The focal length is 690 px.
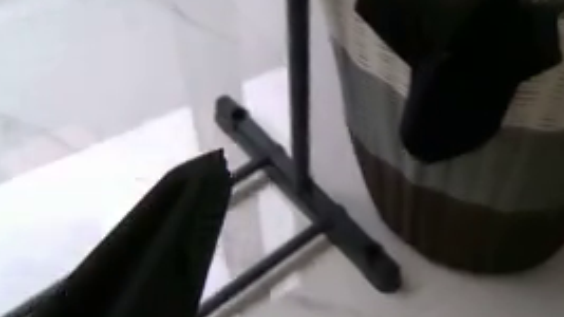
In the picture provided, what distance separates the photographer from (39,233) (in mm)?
1009

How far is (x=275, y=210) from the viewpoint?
1.02 metres

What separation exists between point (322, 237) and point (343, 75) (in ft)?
0.90

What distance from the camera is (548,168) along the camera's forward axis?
2.473ft

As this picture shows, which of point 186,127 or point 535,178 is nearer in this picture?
point 535,178

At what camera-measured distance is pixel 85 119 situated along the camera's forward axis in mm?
1123

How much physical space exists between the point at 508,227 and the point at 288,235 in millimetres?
314

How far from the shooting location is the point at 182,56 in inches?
47.25

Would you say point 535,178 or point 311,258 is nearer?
point 535,178

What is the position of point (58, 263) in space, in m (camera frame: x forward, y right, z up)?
(0.978, -0.284, -0.140)

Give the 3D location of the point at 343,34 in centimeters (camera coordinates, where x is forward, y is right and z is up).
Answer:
(74.7, 6.8, 13.2)

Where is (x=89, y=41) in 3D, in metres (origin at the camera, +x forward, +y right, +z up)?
(1.218, -0.301, 0.188)

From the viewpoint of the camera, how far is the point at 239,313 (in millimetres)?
928

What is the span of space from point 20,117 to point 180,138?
0.768 feet

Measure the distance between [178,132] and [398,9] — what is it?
56.5 cm

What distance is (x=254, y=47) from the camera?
1.21 m

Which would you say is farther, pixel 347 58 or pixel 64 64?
pixel 64 64

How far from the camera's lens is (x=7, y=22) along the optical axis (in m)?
1.24

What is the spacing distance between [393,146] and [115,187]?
0.44 metres

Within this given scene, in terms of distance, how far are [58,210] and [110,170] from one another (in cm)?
9.0

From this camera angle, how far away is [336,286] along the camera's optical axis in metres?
0.95
